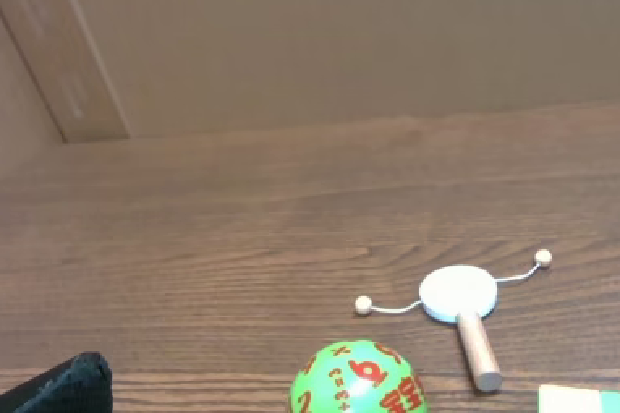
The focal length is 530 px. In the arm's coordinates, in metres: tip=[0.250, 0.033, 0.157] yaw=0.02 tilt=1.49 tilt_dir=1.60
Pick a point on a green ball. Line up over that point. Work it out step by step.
Green ball: pixel (358, 412)
Going straight down, the gripper lands: below the image
Offset right in the image ≈ -0.020 m
Offset up in the image ≈ 0.074 m
Image right, in the arm's axes = (cos(yaw), sin(yaw)) = (cos(0.02), sin(0.02)) = (1.000, 0.020)
Image up, in the arm's axes = (-sin(yaw), cos(yaw)) = (-0.020, 1.000)
Move = offset right · image right + offset up · image up = -0.020 · (1.000, 0.020) + 0.074 · (-0.020, 1.000) = (-0.021, 0.074) m
Goal = tip + move = (0.250, 0.033) + (-0.021, 0.074) = (0.229, 0.107) m
Distance to move = √((-0.021)² + 0.074²) = 0.077 m
Lined up before the move (within 0.02 m)? 0.077 ≥ 0.02, so no
